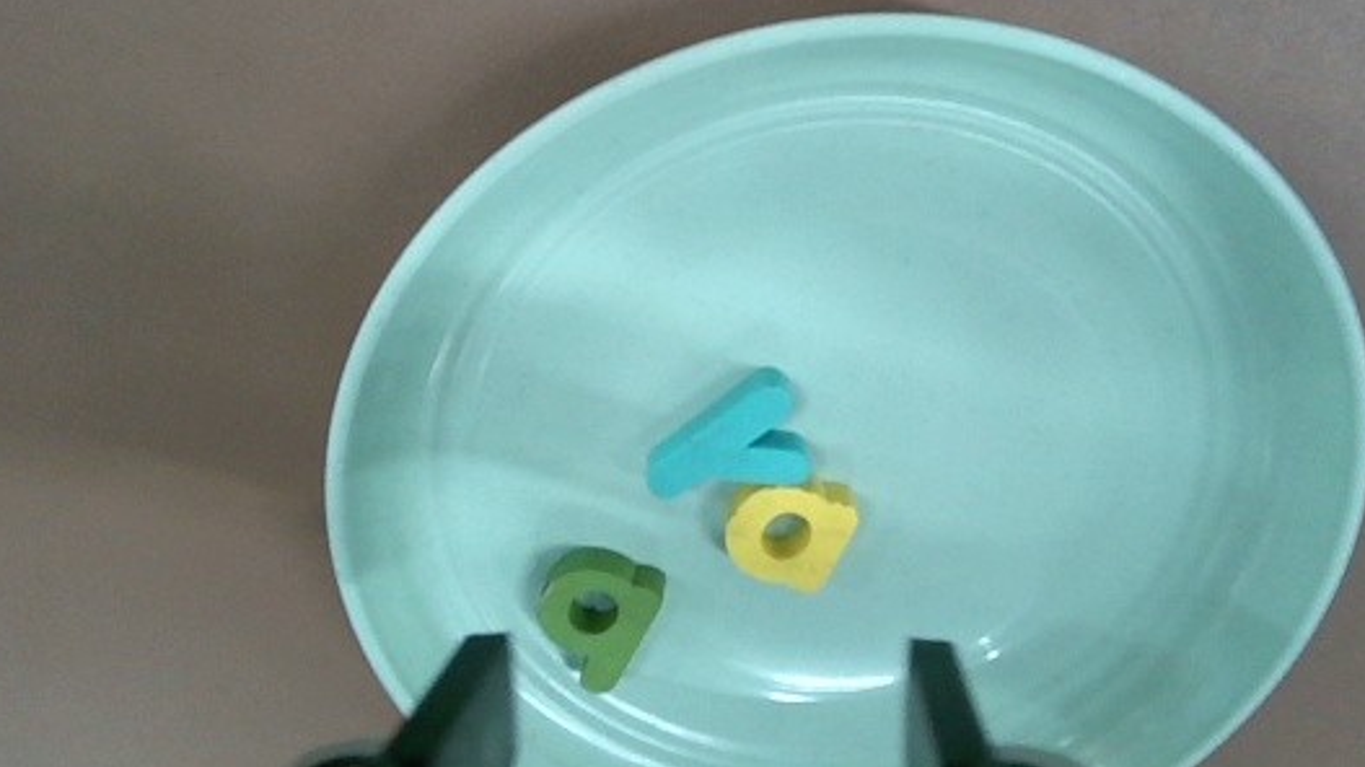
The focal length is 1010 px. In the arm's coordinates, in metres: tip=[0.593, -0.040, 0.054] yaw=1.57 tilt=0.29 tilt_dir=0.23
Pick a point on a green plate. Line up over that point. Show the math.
Green plate: pixel (1190, 345)
Going straight down, the gripper lands at: (709, 506)
Offset right in the picture ≈ 0.097 m
Offset up in the picture ≈ 0.035 m
Picture right, in the arm's axes = (cos(yaw), sin(yaw)) = (cos(1.57), sin(1.57)) = (0.001, 1.000)
Picture up, in the arm's axes = (-sin(yaw), cos(yaw)) = (-1.000, 0.001)
Move = offset right × picture right + offset up × picture up = 0.097 × (0.001, 1.000) + 0.035 × (-1.000, 0.001) = (-0.035, 0.097) m
New position = tip + move = (0.593, -0.040) + (-0.035, 0.097) = (0.558, 0.057) m
Distance to move = √((-0.035)² + 0.097²) = 0.103 m
Lined up already (within 0.02 m)? 0.103 ≥ 0.02, so no
